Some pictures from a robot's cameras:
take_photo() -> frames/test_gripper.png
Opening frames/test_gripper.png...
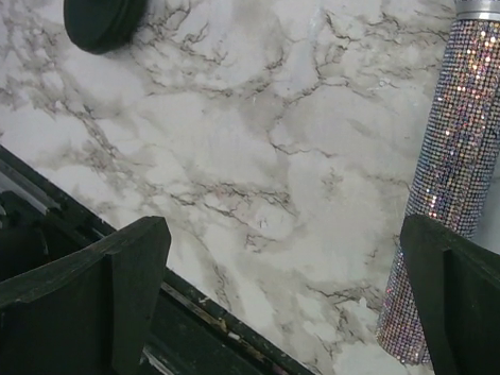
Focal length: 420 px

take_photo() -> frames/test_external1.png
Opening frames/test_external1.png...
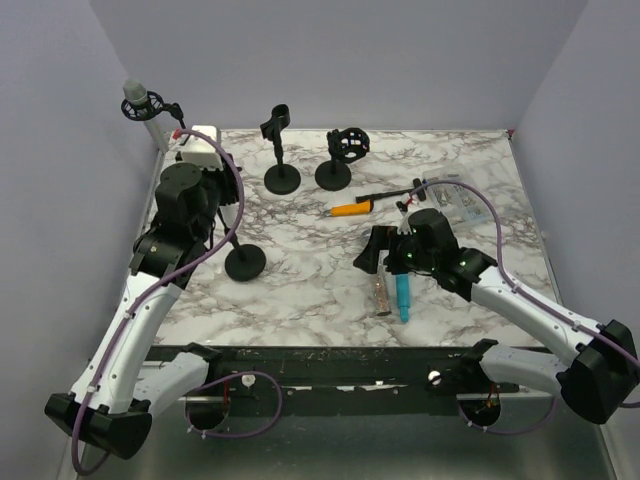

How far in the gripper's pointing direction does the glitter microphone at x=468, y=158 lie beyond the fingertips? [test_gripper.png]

5.3 cm in the pointing direction.

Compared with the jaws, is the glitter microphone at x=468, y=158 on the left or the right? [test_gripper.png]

Right, I think.

